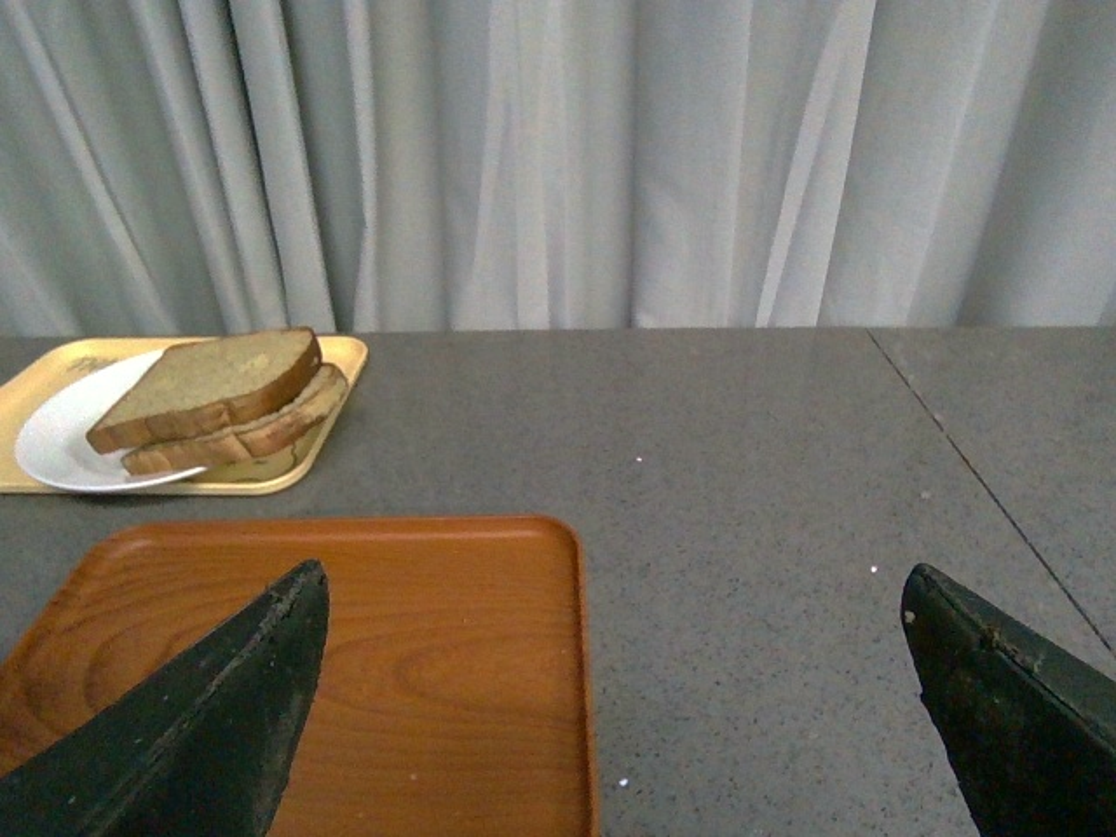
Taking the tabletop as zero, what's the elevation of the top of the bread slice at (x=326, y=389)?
57 mm
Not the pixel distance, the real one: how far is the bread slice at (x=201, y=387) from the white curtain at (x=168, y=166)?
273 mm
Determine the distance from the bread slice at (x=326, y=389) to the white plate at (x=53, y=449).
218 mm
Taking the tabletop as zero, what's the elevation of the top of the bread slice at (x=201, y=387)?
78 mm
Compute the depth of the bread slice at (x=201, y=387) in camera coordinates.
472 mm
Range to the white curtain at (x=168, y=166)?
616 mm
